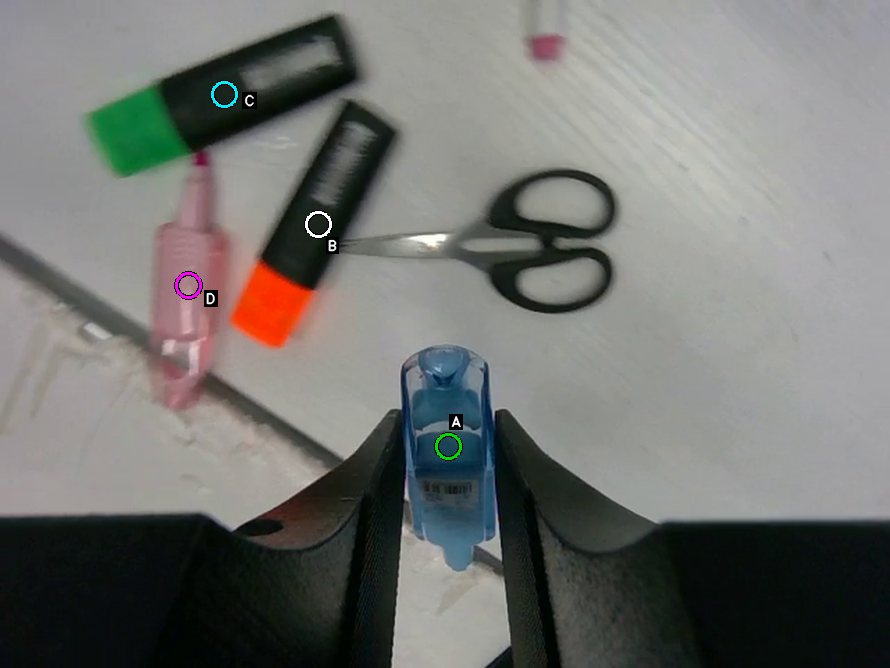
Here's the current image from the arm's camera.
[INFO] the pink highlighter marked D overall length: 11 cm
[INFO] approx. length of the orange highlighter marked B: 10 cm
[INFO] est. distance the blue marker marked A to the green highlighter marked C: 16 cm
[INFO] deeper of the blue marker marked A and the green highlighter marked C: The green highlighter
